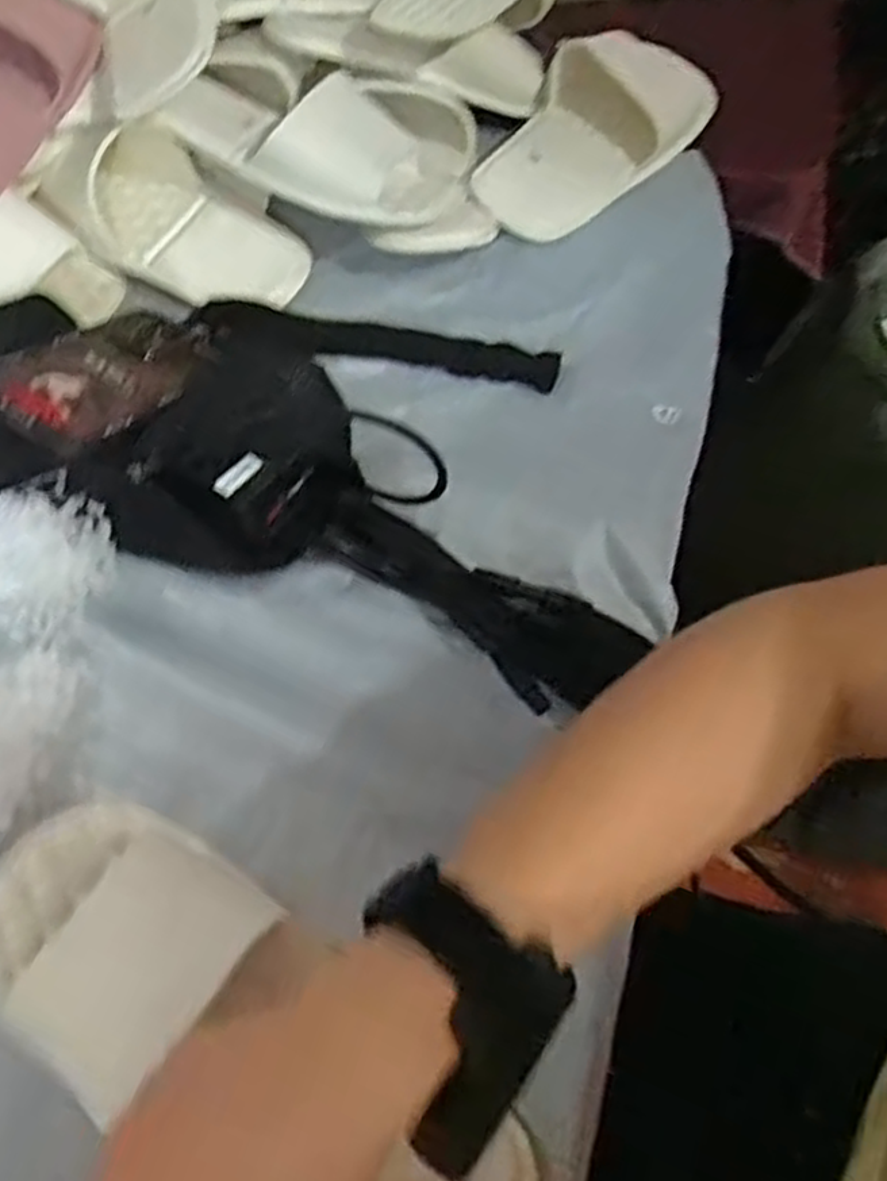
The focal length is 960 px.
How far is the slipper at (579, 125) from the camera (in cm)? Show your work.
Opposite edges: (664, 47), (530, 242)
Actual size parallel to the image plane ≈ 16.6 cm
Size in pixels = sqrt((664 - 530)^2 + (242 - 47)^2) = 237 px
Depth = focal length * actual size / size in pixels = 960 * 16.6 / 237 = 67.2 cm
